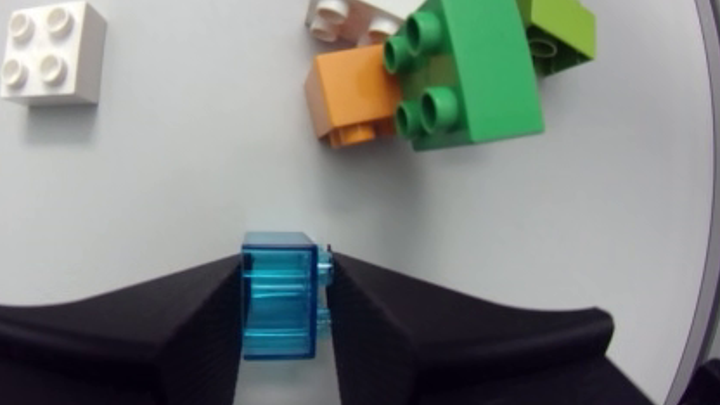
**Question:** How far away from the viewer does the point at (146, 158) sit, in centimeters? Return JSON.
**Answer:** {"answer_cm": 11.3}

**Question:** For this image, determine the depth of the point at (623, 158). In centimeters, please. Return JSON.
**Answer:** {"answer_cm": 16.2}

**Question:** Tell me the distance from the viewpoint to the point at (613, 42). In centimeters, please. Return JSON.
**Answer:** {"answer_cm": 15.8}

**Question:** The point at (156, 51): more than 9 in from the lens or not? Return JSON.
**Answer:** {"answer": false}

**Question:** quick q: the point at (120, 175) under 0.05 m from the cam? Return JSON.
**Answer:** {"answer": false}

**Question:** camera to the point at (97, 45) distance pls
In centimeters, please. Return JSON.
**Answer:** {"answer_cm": 10.1}

